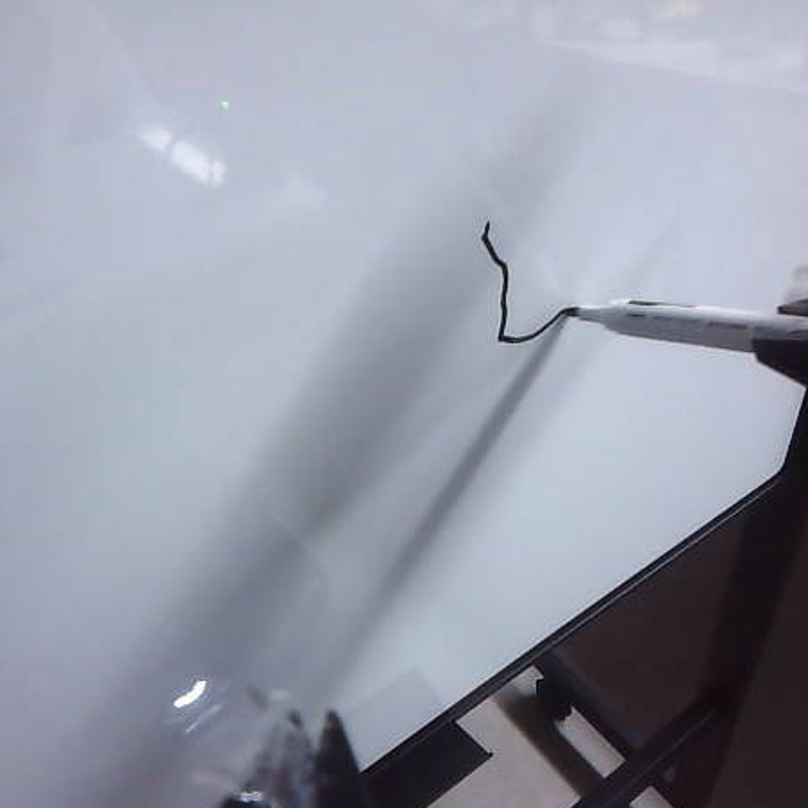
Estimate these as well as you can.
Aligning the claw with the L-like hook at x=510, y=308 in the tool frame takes 58 millimetres to the right and 44 millimetres down.
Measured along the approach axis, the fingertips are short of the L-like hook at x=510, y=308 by 254 millimetres.
